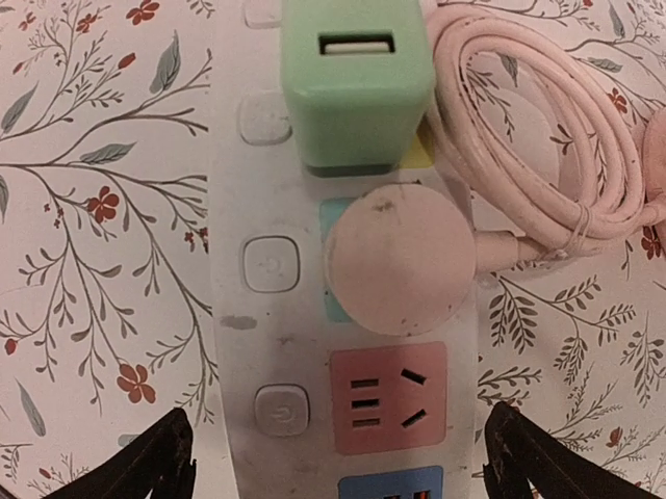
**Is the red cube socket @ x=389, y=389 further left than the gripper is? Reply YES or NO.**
NO.

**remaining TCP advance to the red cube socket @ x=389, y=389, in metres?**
0.005 metres.

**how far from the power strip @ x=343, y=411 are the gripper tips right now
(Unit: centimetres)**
0.7 centimetres.

